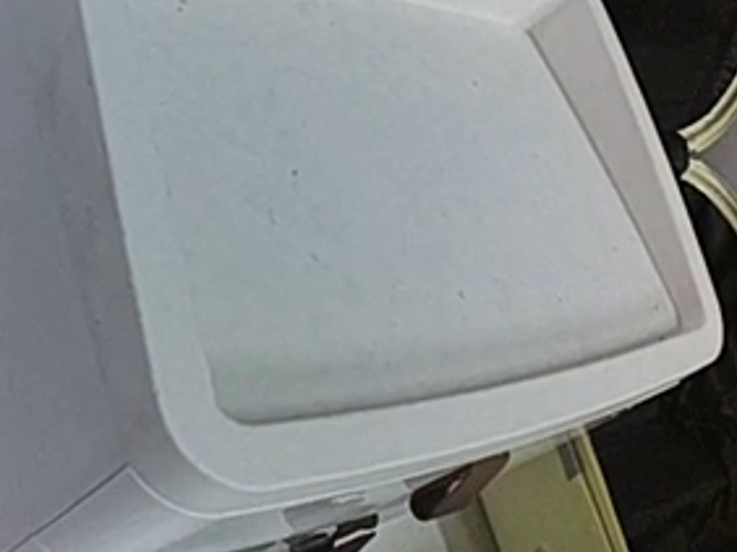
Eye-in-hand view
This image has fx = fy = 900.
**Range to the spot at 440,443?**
The spot at 440,443 has a depth from the camera of 9 in.

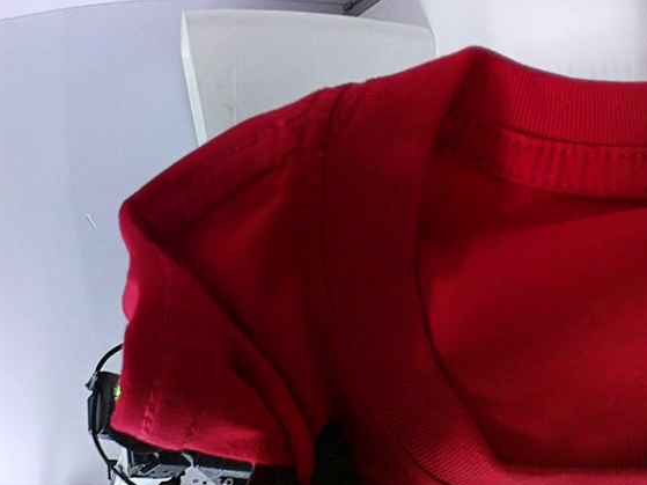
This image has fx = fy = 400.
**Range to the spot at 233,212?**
The spot at 233,212 has a depth from the camera of 4 in.

